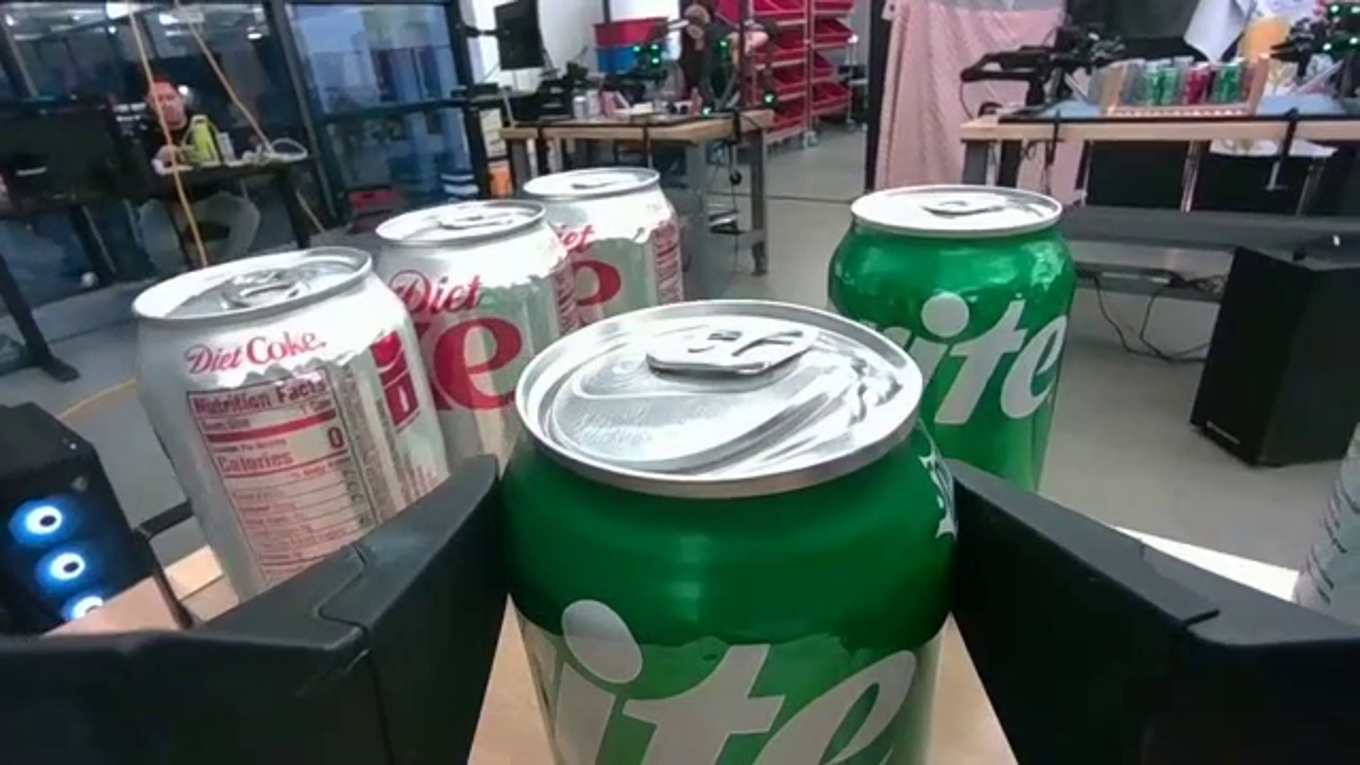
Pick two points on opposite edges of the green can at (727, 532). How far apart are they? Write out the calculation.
True size ≈ 5.7 cm
Endpoints: (506, 532), (955, 532)
Apparent size = 955 - 506 = 449 px
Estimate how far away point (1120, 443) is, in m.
1.966
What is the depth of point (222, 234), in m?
3.398
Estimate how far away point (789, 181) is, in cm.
499.4
